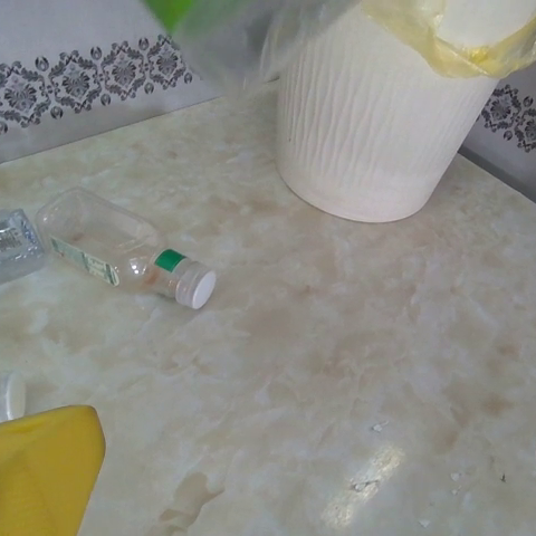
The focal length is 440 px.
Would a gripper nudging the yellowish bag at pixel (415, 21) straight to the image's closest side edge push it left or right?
Right.
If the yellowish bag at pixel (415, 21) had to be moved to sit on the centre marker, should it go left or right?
Left.
